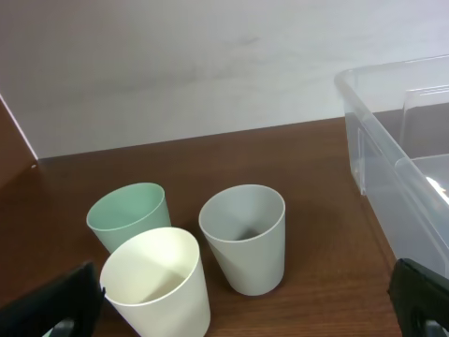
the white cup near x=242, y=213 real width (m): 0.064
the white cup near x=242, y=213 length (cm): 10.1
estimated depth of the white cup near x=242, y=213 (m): 0.310
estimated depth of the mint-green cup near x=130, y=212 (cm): 34.5
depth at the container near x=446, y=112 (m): 0.395
